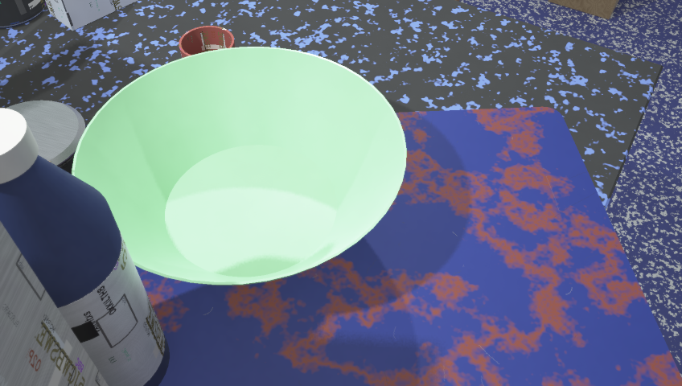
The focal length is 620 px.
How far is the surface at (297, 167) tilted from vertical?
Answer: 90°
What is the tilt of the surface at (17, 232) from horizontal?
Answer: 65°
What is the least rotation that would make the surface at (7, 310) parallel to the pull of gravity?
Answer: 0°
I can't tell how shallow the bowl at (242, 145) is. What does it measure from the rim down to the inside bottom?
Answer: 6 cm
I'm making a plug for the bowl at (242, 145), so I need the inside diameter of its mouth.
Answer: 22 cm
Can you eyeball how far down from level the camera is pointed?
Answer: 49°
